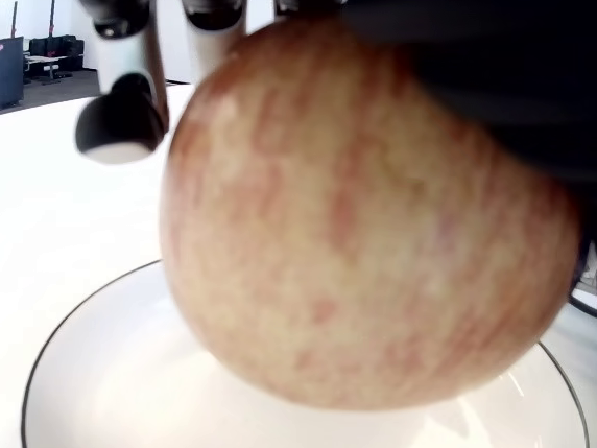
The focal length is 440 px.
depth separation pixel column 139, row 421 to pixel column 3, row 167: 22.2 cm.
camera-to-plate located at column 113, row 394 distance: 12.9 cm.
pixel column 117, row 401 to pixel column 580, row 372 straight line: 21.7 cm.
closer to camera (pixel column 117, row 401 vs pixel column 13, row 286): Pixel column 117, row 401.
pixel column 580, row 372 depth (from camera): 17.7 cm.
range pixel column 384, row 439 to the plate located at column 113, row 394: 9.6 cm.
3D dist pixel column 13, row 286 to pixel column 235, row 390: 13.9 cm.
